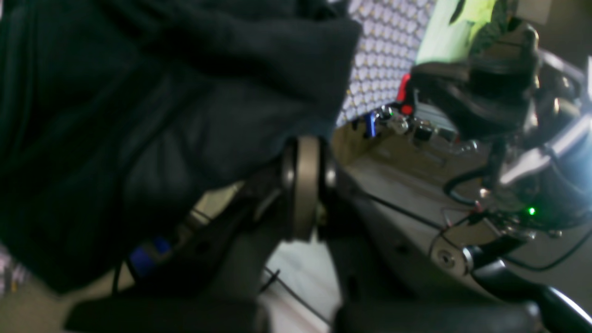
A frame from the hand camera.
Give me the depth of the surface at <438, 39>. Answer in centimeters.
~54.4 cm.
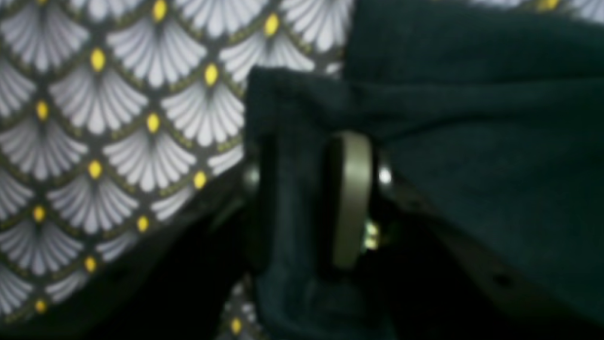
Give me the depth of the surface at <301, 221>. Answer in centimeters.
~11.4 cm.
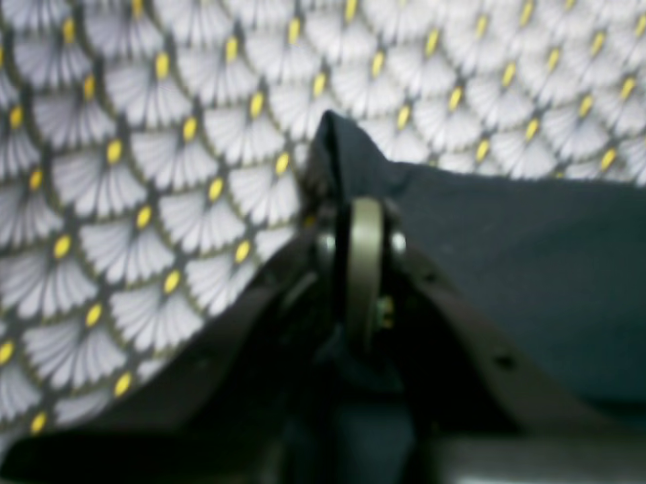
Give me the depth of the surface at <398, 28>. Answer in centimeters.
~16.2 cm.
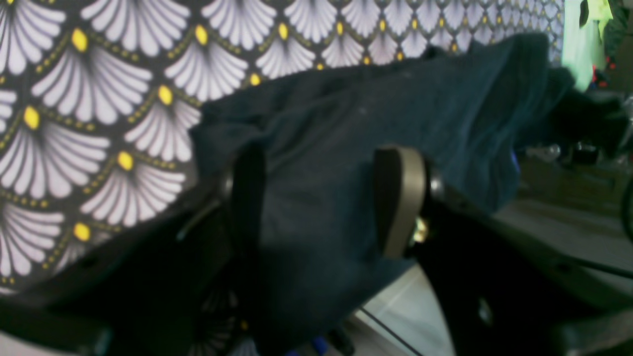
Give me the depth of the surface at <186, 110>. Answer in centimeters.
~10.5 cm.
